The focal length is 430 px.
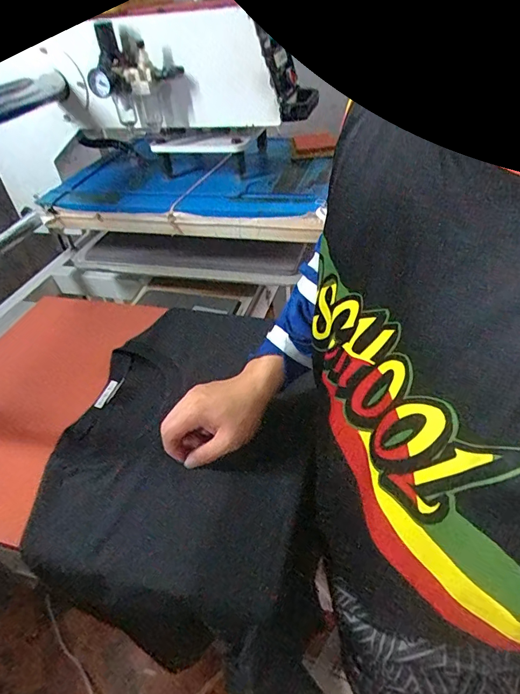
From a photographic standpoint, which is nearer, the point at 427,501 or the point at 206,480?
the point at 427,501

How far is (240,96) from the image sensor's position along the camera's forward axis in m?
0.710

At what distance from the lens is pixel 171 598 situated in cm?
41.6

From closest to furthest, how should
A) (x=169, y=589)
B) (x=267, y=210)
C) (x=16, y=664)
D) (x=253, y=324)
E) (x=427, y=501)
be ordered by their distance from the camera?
(x=427, y=501)
(x=169, y=589)
(x=267, y=210)
(x=253, y=324)
(x=16, y=664)

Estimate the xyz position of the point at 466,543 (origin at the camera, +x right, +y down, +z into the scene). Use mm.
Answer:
(103, 98, 212)

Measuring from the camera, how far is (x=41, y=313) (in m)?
0.795

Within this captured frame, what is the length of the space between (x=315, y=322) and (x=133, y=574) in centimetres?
30.5

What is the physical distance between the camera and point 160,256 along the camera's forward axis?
2.937 ft

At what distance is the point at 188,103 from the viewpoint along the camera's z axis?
2.391ft

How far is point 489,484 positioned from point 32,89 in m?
0.947

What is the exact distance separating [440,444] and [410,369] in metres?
0.041

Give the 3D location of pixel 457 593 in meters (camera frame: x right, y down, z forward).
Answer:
(0.113, 0.140, 0.243)

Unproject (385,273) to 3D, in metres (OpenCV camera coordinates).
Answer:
(0.073, -0.042, 0.246)

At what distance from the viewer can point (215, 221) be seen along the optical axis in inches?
29.08

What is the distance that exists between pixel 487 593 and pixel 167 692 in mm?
1231

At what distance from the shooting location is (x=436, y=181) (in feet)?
0.671

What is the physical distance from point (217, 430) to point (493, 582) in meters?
0.303

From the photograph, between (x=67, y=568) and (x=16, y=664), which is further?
(x=16, y=664)

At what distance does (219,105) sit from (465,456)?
28.67 inches

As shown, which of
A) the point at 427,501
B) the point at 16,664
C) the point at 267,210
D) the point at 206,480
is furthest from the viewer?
the point at 16,664

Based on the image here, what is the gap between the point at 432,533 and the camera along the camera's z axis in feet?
0.762

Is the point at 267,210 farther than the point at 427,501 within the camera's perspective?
Yes

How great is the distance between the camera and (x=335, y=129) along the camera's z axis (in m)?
0.854
